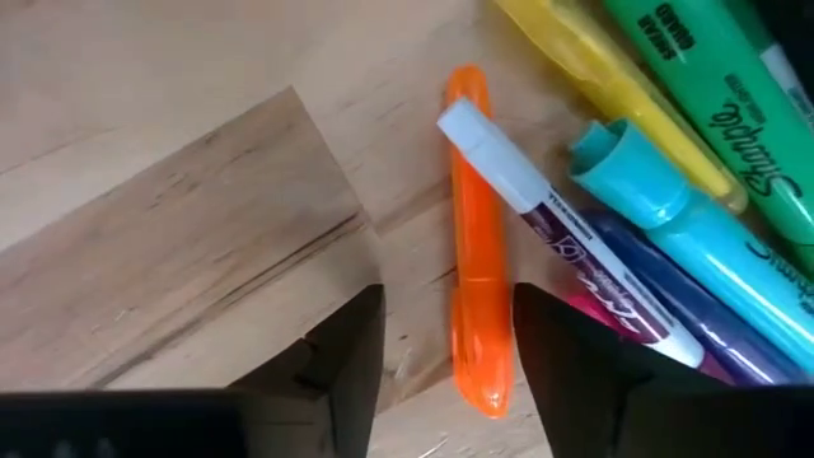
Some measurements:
**Suppose a sheet of paper hides the photo's left half. Would most of the white-capped purple marker at (572, 242) be hidden?**
No

**Suppose the robot wants the white-capped purple marker at (572, 242) dead centre in its view. Should it rotate the camera left or right?**
Right

